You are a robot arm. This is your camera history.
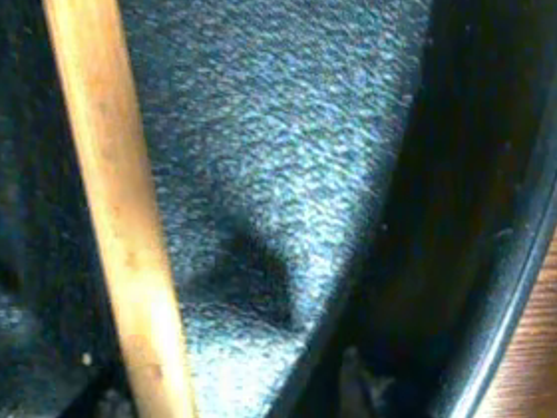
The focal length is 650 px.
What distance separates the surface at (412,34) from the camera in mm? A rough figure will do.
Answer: 96
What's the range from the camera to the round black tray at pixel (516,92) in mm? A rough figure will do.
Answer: 91
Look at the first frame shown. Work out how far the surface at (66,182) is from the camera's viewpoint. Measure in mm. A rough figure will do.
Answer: 86
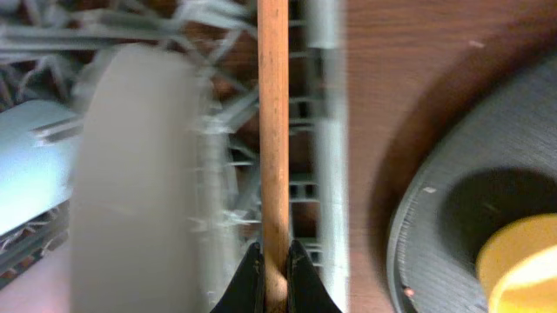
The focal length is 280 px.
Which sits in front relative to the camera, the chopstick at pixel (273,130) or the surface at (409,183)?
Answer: chopstick at pixel (273,130)
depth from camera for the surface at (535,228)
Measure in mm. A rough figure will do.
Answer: 211
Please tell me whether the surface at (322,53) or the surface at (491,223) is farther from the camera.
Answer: surface at (491,223)
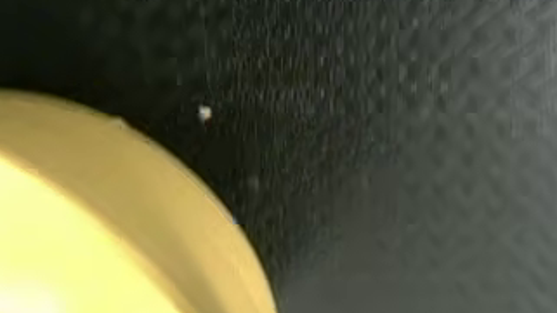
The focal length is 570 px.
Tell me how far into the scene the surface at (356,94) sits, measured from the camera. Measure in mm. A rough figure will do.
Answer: 123
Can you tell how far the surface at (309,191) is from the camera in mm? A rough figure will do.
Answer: 130
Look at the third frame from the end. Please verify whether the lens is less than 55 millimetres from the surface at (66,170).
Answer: no
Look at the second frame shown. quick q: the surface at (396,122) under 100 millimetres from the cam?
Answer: no
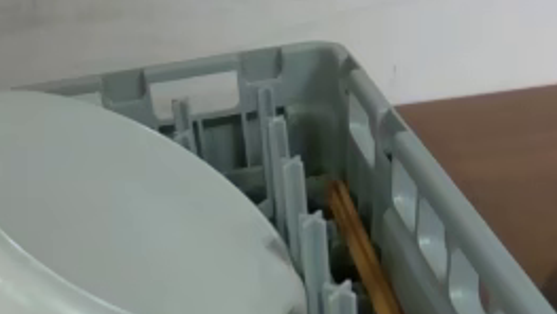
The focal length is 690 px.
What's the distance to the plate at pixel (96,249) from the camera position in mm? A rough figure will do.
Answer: 237
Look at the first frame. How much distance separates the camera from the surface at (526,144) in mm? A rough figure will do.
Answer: 91
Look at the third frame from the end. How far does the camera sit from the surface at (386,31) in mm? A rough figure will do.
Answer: 196
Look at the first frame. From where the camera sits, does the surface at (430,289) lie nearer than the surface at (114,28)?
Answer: no
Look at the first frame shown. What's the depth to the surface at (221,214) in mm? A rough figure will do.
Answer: 95
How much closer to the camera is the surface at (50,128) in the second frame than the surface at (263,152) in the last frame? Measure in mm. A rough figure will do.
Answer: 278
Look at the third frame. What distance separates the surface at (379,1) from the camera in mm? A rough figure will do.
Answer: 116
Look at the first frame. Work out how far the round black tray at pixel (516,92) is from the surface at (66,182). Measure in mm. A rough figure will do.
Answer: 63
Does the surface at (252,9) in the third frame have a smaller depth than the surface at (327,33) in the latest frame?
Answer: yes
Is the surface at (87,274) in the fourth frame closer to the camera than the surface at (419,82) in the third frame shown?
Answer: no
